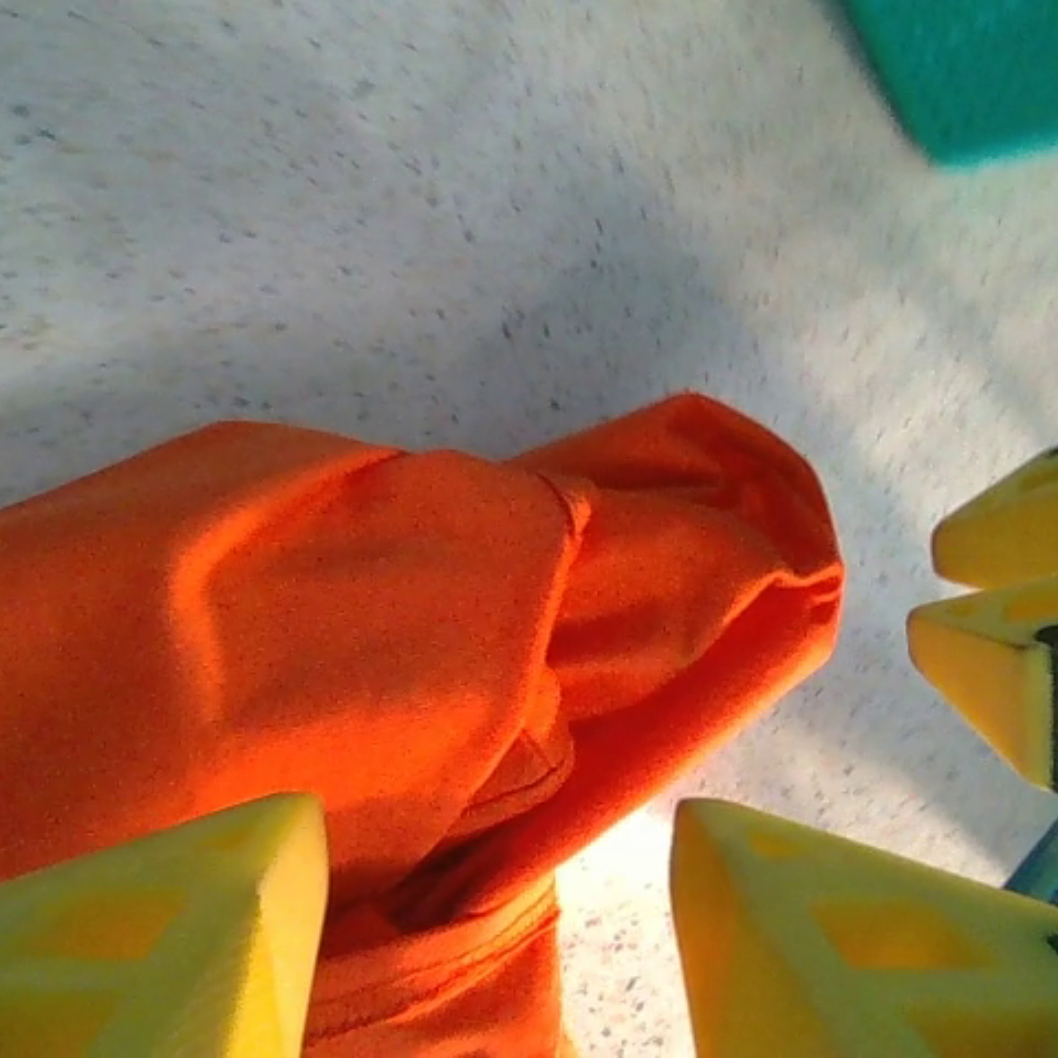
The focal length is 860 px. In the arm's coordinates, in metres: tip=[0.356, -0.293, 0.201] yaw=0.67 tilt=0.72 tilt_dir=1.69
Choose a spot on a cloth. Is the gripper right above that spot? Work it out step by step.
Cloth: at (477, 651)
Spot straight below the gripper: (302, 738)
Gap right in the picture ≈ 0.040 m
Gap up in the picture ≈ 0.018 m
Picture right, in the arm's axes = (cos(yaw), sin(yaw)) = (cos(0.67), sin(0.67)) = (0.784, 0.621)
Picture up, in the arm's axes = (-sin(yaw), cos(yaw)) = (-0.621, 0.784)
Move = gap right · picture right + gap up · picture up = 0.040 · (0.784, 0.621) + 0.018 · (-0.621, 0.784) = (0.020, 0.039) m
Target = tip + move = (0.356, -0.293) + (0.020, 0.039) = (0.376, -0.254) m
Distance to move = √(0.020² + 0.039²) = 0.044 m
Lined up (within 0.02 m)? 0.044 ≥ 0.02, so no
